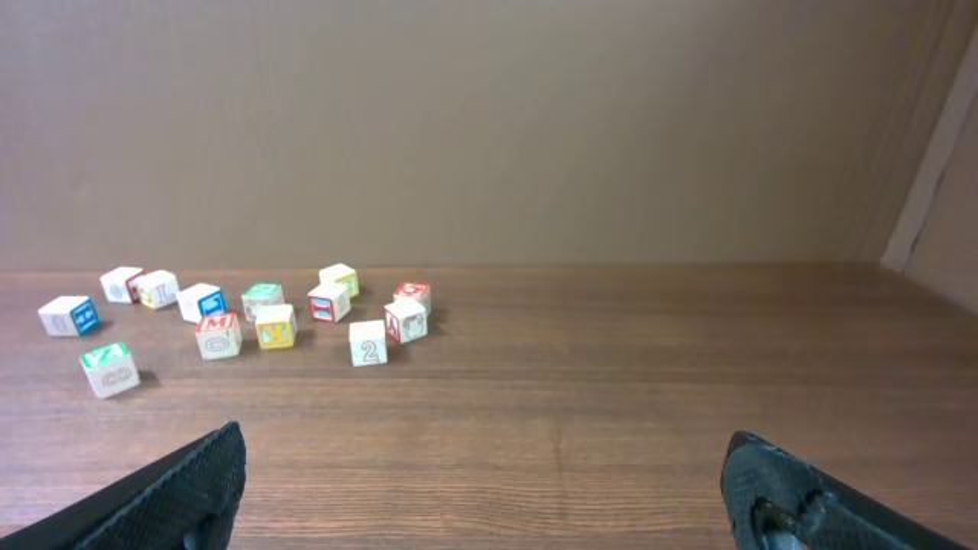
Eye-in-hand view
To line the gripper up with the yellow-faced cube at 277,315, it needs to move 20 cm left.
In the pointing direction, the distance still to close between the jaws and the green-faced cube at 107,361 is 26 cm.
The distance separating the pale soccer-ball cube at 219,327 from the fingertips is 42 cm.
Measured left/right from the fingertips, the green-faced cube at 107,361 sits 30 cm left.
The approach depth from the fingertips to the yellow-faced cube at 277,315 is about 33 cm.
